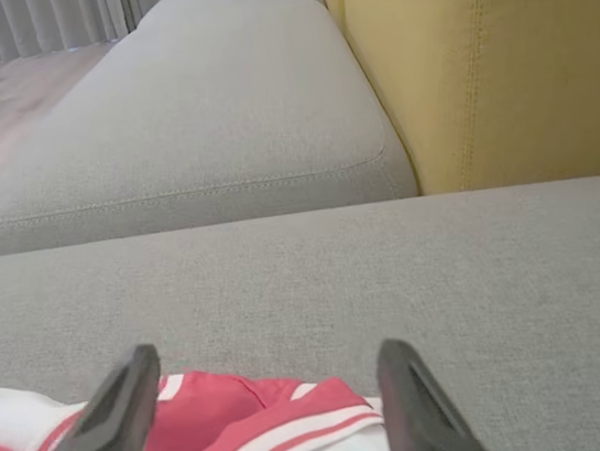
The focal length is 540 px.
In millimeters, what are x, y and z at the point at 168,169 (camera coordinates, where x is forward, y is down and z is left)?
(637, -64, 152)

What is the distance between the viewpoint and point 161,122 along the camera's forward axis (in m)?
0.727

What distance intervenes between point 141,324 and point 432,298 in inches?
6.87

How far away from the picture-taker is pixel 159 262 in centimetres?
40.0

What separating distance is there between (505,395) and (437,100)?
0.397m

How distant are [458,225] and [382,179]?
250 mm

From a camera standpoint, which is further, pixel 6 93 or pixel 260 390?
pixel 6 93

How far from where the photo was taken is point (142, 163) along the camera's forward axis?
0.653m

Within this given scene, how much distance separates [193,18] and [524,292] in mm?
1339

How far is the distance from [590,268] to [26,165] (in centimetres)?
64.4

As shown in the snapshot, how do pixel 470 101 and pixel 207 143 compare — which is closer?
pixel 470 101

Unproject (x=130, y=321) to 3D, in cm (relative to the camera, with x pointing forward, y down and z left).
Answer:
(32.7, 5.9, 10.6)

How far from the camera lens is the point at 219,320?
31.6 centimetres

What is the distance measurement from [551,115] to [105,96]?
65.9 centimetres

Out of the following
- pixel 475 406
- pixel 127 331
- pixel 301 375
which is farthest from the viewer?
pixel 127 331

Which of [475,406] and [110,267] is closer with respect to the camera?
[475,406]

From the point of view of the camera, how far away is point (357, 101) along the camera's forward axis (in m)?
0.763

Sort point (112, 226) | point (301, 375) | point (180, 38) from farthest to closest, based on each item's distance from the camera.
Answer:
point (180, 38)
point (112, 226)
point (301, 375)

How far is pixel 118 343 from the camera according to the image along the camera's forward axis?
308 mm

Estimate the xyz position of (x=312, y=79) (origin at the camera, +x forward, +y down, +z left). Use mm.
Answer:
(833, -207, -16)

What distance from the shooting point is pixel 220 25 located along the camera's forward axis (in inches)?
50.11

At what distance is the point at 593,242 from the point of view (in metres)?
0.353

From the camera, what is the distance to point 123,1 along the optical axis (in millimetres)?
3580
